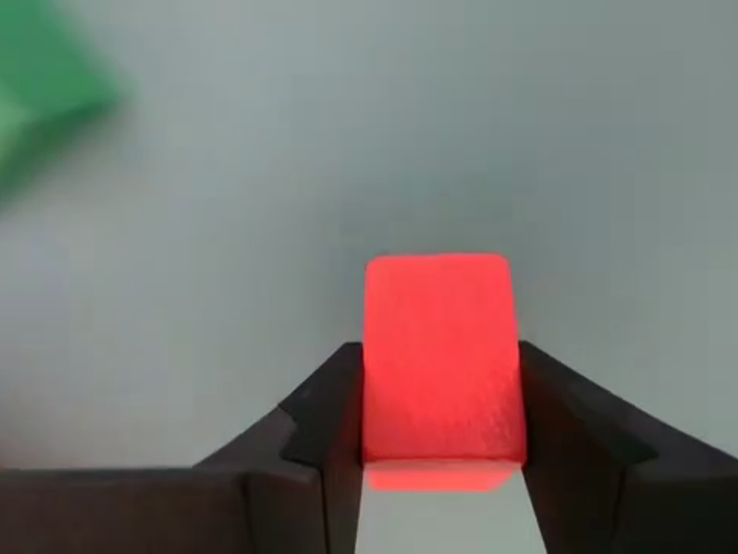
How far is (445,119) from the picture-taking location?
11.2 cm

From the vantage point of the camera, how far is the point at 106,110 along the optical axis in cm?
11.4

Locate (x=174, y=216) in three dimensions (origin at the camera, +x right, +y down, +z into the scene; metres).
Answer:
(-0.046, -0.014, 0.121)

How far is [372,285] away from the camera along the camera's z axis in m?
0.101

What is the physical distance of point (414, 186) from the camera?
0.382 ft

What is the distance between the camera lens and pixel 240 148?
116 mm

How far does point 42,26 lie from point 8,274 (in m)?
0.059

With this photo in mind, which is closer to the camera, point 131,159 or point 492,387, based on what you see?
point 492,387

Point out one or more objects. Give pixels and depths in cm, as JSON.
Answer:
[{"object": "red block", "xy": [438, 362], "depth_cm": 9.4}]

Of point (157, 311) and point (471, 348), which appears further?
point (157, 311)

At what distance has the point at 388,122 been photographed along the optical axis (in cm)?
11.2

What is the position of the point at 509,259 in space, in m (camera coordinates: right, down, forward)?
(0.035, -0.004, 0.120)

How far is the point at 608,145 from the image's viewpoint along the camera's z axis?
0.112 metres

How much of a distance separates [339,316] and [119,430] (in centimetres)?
7.1

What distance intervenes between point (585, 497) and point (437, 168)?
0.075 metres

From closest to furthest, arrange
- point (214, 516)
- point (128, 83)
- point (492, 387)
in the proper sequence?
point (214, 516) < point (492, 387) < point (128, 83)

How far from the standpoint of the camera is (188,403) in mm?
136

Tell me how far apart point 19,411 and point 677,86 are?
18.5 centimetres
